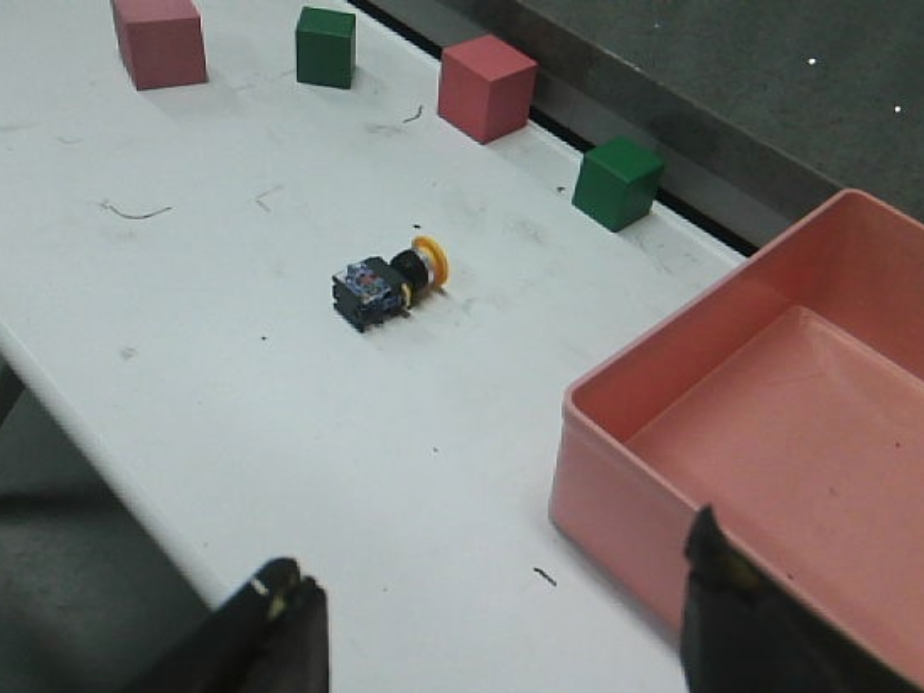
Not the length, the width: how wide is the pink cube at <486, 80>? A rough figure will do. Something like 8 centimeters.
